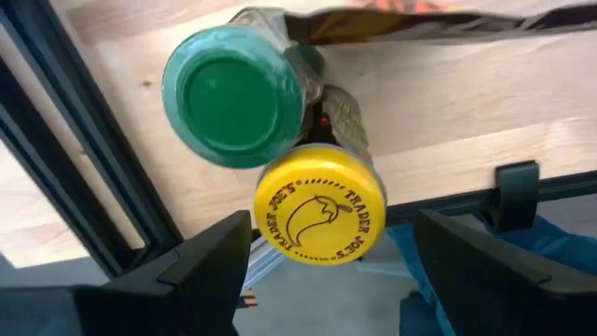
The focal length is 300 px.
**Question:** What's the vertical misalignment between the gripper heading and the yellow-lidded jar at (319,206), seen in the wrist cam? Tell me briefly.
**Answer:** Target offset 1.0 centimetres up.

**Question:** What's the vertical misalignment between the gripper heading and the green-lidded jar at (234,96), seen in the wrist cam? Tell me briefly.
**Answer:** Target offset 4.5 centimetres up.

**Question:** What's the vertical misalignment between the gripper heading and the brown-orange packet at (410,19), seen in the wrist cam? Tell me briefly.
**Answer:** Target offset 7.8 centimetres up.

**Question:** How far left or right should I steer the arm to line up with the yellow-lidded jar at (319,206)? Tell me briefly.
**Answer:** Roughly 0.4 centimetres left.

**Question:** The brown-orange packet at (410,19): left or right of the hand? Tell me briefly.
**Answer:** Right, that's it.

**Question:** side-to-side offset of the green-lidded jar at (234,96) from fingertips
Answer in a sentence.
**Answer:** That's 3.1 centimetres left.

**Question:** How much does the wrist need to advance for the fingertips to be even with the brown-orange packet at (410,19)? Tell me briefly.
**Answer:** Roughly 9.3 centimetres.

